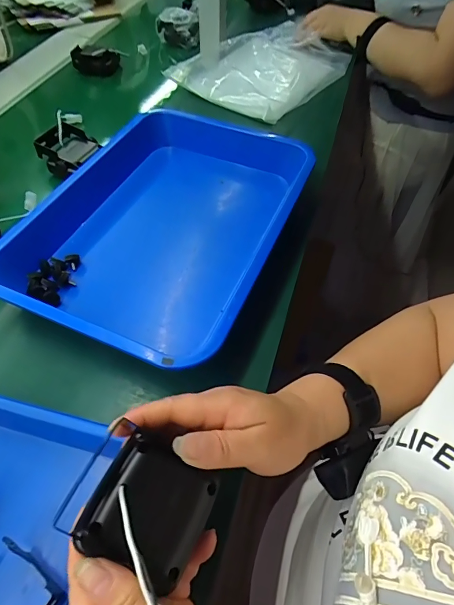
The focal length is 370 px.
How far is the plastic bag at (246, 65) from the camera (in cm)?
67.5
